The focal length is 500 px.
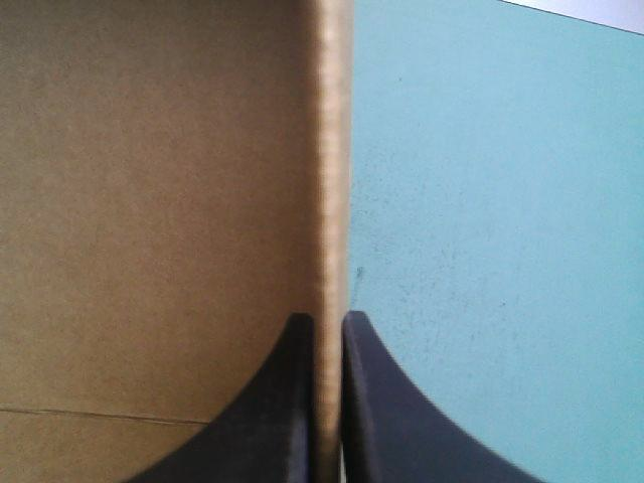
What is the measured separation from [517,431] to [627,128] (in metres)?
0.34

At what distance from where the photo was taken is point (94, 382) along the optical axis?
180 millimetres

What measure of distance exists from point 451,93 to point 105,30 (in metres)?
0.43

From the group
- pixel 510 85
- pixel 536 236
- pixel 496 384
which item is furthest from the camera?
pixel 510 85

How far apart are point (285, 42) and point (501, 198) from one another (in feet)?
1.27

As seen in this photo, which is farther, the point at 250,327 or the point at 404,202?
the point at 404,202

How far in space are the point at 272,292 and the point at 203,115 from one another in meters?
0.06

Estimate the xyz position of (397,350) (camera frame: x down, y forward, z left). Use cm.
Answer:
(11.4, 42.7, -6.6)

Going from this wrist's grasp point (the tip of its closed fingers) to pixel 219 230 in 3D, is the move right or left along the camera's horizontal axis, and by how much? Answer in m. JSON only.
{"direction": "left", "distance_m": 0.035}

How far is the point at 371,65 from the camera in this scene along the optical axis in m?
0.53

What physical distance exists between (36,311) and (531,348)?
401 millimetres

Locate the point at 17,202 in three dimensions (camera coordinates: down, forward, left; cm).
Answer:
(-0.5, 16.6, 10.0)

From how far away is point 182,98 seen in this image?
0.16m

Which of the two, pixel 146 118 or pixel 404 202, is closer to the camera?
pixel 146 118

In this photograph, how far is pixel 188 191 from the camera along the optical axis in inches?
6.39

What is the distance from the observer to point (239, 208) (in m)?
0.16

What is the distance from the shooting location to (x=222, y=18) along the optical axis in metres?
0.15

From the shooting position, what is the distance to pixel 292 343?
10.0 centimetres

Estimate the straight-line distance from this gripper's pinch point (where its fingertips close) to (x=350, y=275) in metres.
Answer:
0.32

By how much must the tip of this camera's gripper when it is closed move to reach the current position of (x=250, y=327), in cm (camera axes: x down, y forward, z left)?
(0.6, 4.9, 2.6)

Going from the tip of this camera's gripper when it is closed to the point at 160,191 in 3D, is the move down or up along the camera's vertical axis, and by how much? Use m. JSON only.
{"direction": "up", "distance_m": 0.041}

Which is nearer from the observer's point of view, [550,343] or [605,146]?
[550,343]

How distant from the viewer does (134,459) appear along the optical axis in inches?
7.08

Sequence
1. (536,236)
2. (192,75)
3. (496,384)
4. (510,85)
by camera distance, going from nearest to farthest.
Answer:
(192,75) → (496,384) → (536,236) → (510,85)

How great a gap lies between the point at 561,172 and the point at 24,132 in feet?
1.59

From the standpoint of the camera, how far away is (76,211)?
0.543ft

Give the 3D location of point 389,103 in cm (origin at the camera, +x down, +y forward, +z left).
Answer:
(-11.8, 51.3, -7.1)
